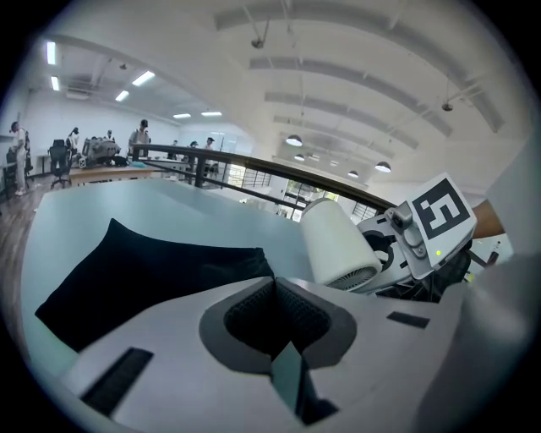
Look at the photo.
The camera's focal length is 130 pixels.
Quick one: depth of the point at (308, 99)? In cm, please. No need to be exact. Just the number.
331

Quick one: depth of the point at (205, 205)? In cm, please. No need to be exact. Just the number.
54

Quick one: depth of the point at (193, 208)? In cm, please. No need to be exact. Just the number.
46

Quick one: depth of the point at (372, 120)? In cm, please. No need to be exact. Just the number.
301

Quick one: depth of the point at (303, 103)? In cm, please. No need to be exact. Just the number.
356

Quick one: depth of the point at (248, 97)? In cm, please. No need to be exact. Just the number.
307

